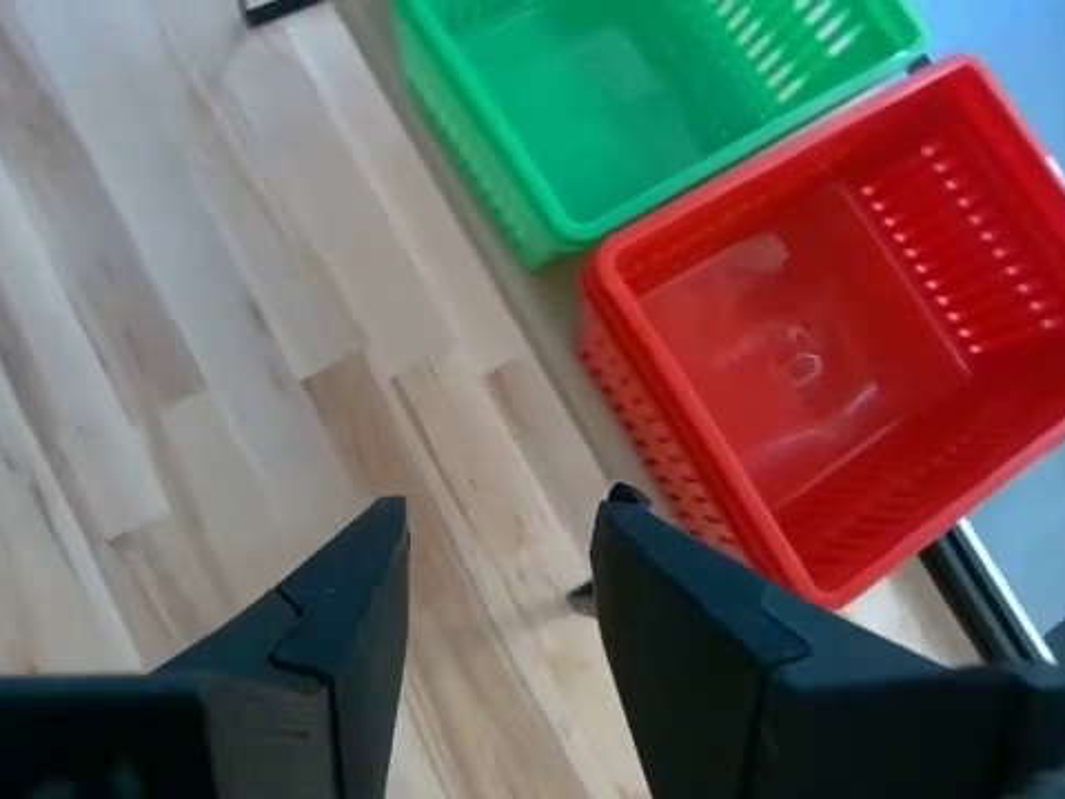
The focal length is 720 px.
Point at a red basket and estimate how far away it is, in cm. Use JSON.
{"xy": [859, 322], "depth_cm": 26.8}
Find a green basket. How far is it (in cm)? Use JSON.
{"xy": [593, 98], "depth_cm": 28.9}
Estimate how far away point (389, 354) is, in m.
0.41
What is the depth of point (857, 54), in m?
0.25
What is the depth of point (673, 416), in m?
0.20
